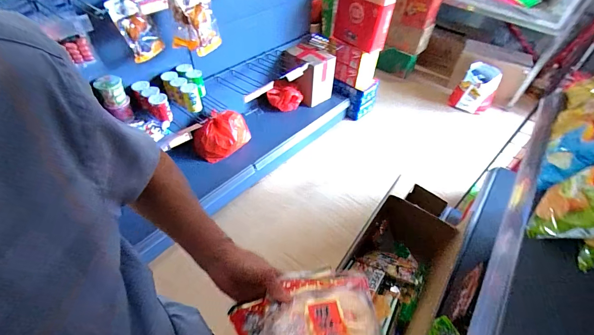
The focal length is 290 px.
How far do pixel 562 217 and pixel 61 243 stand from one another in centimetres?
68.0

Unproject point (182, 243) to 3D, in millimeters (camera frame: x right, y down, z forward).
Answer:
(-171, 113, 435)

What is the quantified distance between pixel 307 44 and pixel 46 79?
1.81 metres

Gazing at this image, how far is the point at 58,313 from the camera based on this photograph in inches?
7.40

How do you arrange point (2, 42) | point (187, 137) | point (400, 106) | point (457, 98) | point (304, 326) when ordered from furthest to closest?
point (400, 106) → point (457, 98) → point (187, 137) → point (304, 326) → point (2, 42)

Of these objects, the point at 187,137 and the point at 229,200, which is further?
the point at 229,200

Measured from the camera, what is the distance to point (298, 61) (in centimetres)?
169.2

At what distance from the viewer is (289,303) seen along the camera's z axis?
1.424 feet

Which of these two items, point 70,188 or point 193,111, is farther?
point 193,111

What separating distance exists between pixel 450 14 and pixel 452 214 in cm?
180.6

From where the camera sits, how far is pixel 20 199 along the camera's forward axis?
0.565 feet

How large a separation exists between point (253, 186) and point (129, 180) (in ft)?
4.31

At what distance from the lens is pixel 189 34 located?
114.2cm

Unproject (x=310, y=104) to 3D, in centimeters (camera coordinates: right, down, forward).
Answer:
(8.7, -41.4, 190.3)

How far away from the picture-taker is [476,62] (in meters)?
2.04

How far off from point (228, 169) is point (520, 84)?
1930 mm

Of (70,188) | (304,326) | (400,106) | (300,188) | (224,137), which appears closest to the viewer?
(70,188)

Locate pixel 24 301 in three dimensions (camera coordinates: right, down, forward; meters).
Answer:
(-0.161, 0.079, 0.171)

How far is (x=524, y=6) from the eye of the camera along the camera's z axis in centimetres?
201.6

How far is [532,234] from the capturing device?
52.9 cm

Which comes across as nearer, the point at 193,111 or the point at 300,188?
the point at 193,111

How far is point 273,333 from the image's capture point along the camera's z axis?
15.53 inches

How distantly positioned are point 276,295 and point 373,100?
1.80 m
